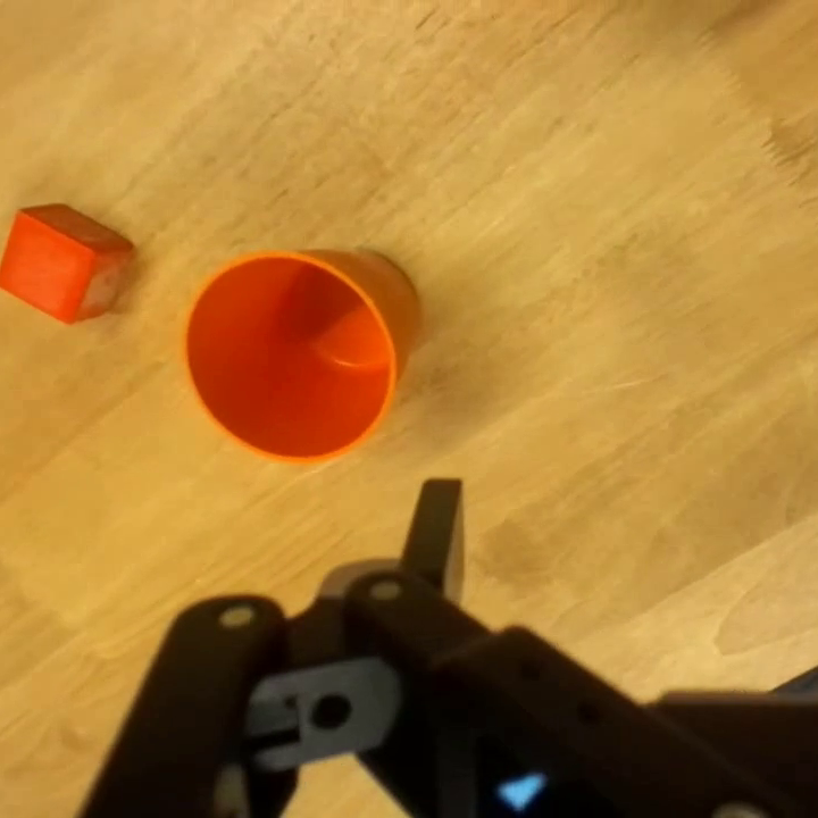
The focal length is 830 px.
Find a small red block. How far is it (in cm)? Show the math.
Location: (48, 272)
Edges: (39, 310), (88, 217)
Apparent span = √((88 - 39)² + (310 - 217)²) = 105 px
True span ≈ 4.5 cm
Depth = focal length · true span / apparent span = 830 · 4.5 / 105 = 35.6 cm
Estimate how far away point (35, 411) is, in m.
0.41
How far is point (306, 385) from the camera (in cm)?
35.2
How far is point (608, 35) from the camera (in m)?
0.33
